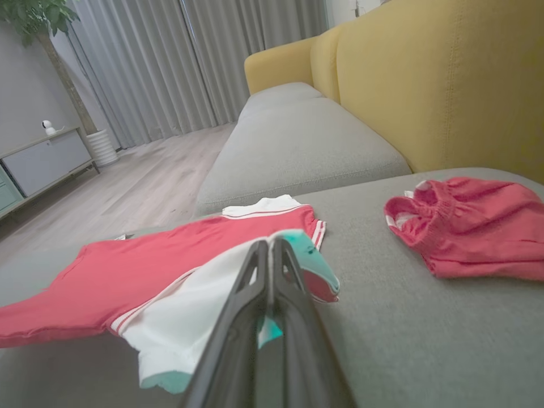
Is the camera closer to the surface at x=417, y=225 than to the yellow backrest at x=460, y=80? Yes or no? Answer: yes
